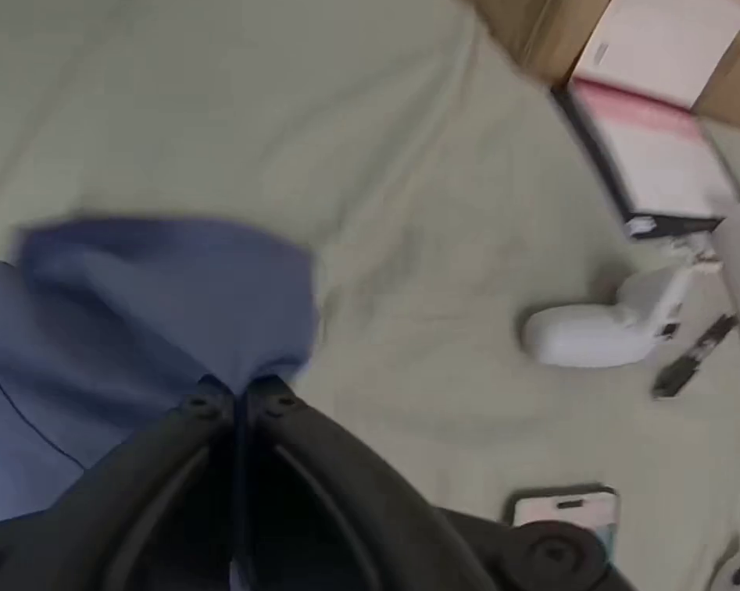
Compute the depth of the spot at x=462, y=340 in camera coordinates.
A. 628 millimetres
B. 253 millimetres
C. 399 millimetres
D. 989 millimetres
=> B.
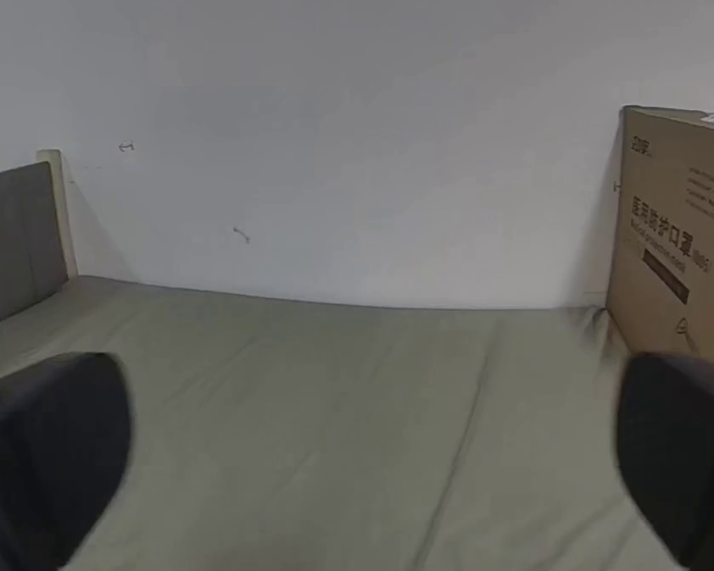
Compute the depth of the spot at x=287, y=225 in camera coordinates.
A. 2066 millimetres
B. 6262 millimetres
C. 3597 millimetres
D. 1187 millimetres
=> D.
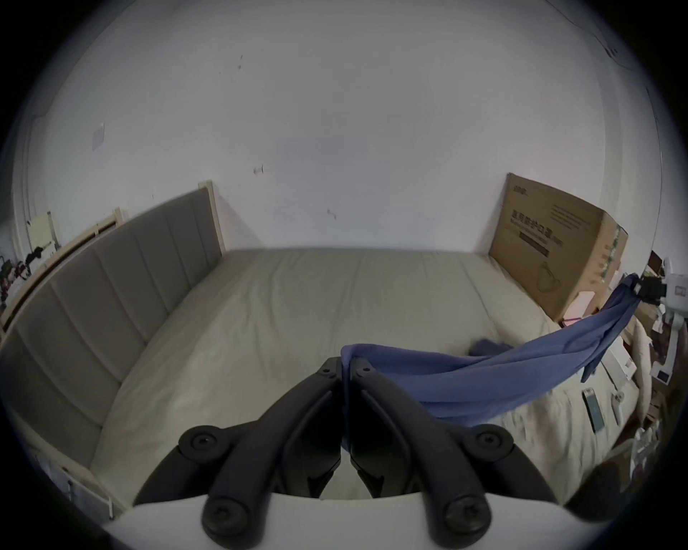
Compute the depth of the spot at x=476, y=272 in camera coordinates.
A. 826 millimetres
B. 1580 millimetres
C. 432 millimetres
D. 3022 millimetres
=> A.
